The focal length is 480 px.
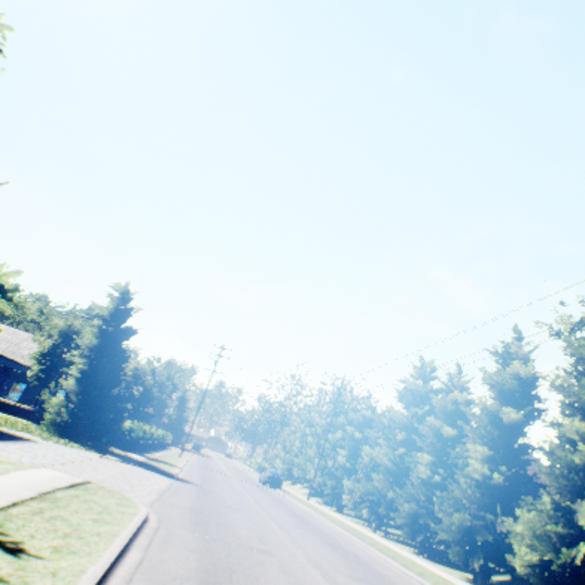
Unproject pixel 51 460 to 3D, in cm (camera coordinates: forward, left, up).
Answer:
(1685, 819, -586)

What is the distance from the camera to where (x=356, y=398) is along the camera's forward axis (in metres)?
48.7

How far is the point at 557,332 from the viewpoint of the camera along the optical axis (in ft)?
119

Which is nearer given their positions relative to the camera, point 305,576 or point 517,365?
point 305,576

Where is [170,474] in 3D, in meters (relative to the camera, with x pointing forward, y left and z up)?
(25.29, 6.32, -9.69)

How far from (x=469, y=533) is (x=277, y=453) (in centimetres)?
5582

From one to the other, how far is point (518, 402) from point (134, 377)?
26.6 metres

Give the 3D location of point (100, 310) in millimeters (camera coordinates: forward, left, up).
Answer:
(31595, 12102, -1308)

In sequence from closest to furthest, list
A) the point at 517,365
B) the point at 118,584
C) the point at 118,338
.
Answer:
the point at 118,584, the point at 517,365, the point at 118,338

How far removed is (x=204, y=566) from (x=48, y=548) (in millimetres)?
3067

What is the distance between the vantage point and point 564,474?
1550 cm

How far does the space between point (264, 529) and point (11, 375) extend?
152 feet

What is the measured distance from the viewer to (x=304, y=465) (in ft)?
174

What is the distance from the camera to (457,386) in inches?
1094

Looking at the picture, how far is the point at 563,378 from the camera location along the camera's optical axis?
34.1 meters

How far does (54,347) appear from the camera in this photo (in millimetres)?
35299

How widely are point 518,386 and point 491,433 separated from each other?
2.79 metres

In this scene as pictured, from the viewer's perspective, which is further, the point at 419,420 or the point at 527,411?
the point at 419,420

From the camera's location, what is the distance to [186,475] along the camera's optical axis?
94.2 feet

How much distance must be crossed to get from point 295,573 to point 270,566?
59cm

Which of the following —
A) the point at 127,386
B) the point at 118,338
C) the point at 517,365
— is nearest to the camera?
the point at 517,365

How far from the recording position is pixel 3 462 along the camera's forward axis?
1368cm
